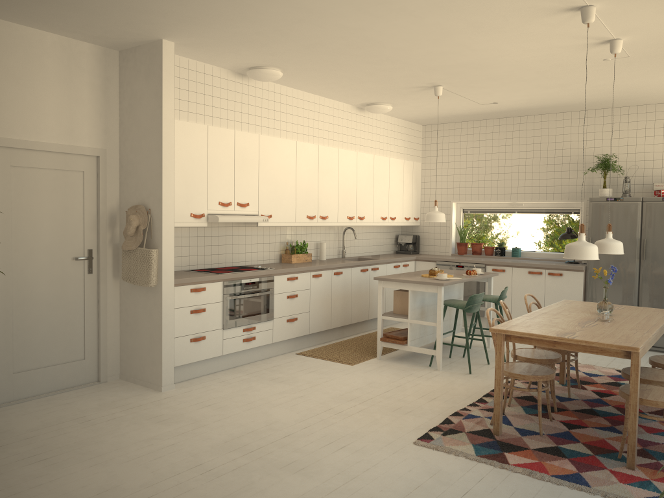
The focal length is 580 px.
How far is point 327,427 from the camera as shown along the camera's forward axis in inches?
159

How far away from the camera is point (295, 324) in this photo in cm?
622

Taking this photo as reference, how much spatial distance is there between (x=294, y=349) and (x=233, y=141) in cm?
233

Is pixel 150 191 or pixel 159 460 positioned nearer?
pixel 159 460

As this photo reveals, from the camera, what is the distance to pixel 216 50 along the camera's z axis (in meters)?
4.97

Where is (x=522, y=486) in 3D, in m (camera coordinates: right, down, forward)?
(1.06, 1.34, 3.20)

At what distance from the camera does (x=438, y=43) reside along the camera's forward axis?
15.3 feet

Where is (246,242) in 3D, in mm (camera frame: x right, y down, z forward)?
(-943, -29, 6356)

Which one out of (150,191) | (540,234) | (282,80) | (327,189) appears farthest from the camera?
(540,234)

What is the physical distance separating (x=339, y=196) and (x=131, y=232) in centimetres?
298

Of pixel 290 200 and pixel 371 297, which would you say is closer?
pixel 290 200

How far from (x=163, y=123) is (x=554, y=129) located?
17.2 ft

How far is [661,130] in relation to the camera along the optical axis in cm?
688

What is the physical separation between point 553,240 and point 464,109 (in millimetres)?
2162

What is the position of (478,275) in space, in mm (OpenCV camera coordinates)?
(1592, 339, 6261)

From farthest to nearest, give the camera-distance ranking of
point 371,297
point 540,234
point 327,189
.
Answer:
point 540,234
point 371,297
point 327,189

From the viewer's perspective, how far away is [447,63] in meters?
5.25

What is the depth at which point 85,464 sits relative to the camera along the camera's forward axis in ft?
11.1

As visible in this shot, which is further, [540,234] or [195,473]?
[540,234]

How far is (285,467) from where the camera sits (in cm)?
340

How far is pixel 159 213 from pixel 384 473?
273 centimetres

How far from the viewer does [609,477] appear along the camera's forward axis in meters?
3.31

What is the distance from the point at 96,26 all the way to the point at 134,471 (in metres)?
3.21
